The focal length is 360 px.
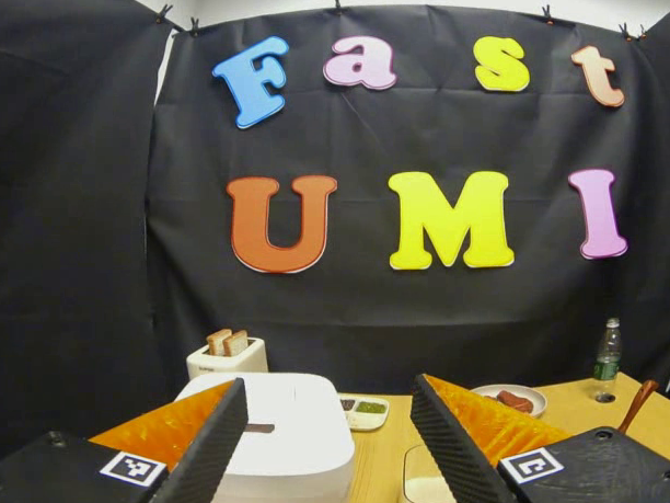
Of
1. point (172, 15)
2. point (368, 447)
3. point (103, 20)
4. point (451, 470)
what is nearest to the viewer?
point (451, 470)

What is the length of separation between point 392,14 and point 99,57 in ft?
3.01

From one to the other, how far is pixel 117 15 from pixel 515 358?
1.61m

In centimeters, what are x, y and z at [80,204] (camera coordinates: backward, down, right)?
(-69.9, -12.1, -63.9)

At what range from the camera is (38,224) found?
1.947ft

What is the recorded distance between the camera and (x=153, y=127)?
3.035 ft

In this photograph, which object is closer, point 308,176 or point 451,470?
point 451,470

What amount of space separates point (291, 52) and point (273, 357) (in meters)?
1.02

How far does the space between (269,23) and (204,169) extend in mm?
614

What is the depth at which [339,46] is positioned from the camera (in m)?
0.89

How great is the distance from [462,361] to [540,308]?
0.25m

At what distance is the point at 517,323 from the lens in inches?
30.92

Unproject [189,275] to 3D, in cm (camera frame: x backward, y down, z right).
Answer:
(-90.6, 8.0, -40.0)

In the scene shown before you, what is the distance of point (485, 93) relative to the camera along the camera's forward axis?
80.8 cm

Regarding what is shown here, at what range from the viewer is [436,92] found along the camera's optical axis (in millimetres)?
840

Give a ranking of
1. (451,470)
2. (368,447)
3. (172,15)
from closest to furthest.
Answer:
1. (451,470)
2. (368,447)
3. (172,15)

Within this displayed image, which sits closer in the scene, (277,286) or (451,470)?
(451,470)

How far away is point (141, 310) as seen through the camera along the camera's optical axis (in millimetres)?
862

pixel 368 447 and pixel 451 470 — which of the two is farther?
pixel 368 447

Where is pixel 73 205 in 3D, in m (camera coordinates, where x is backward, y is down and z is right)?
(-0.683, -0.116, -0.649)

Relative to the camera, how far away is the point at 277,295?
0.88 metres

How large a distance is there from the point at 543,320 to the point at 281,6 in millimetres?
1457

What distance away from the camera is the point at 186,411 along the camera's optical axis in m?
0.11
